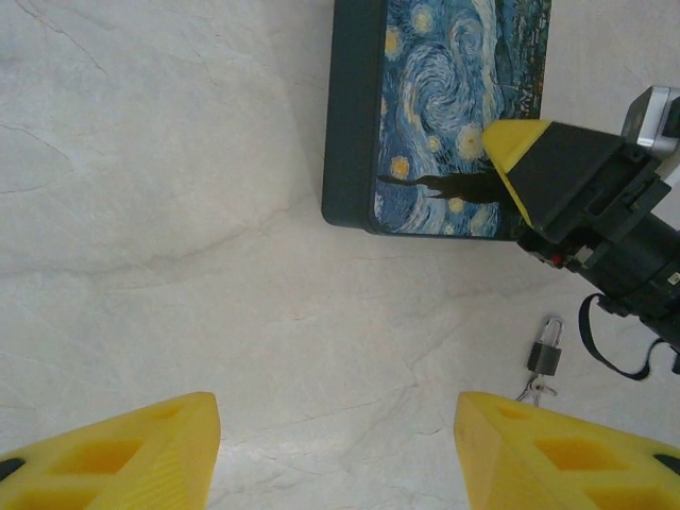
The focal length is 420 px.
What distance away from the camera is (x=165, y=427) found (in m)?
0.073

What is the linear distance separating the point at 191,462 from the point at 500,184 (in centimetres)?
25.2

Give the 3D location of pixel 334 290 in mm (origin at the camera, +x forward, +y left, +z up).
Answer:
(316, 0, -26)

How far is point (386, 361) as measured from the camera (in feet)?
1.123

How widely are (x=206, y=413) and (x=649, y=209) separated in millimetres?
247

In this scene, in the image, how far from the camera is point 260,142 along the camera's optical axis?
11.08 inches

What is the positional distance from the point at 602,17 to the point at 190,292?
1.493 ft

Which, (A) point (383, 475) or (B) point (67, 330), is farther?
(A) point (383, 475)

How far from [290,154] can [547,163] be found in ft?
0.530

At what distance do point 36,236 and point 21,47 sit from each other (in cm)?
10.2

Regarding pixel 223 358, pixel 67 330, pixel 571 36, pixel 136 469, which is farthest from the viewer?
pixel 571 36

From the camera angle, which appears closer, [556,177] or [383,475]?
[556,177]

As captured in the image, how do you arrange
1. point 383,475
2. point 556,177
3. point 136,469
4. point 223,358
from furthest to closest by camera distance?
1. point 383,475
2. point 223,358
3. point 556,177
4. point 136,469

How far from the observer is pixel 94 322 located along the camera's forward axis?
0.253 m

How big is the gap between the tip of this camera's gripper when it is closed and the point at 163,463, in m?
0.039

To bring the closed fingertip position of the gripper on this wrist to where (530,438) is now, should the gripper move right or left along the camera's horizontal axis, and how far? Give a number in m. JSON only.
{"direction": "right", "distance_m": 0.032}

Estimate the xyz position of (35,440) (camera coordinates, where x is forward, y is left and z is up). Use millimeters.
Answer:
(247, 179, -110)

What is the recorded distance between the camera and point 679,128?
24.6 cm

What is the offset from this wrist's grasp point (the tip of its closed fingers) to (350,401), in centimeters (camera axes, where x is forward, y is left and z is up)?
(24.0, -1.2, -8.0)

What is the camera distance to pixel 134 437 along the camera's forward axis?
0.229ft

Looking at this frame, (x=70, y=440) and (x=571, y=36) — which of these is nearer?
(x=70, y=440)

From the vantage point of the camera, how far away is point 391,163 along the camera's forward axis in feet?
0.781

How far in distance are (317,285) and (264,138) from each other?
0.362 ft

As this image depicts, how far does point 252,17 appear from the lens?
270 mm

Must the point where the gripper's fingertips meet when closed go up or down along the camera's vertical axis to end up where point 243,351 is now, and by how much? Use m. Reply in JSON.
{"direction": "down", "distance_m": 0.031}

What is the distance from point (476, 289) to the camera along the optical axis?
373 mm

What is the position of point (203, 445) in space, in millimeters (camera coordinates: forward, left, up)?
(84, 26, -38)
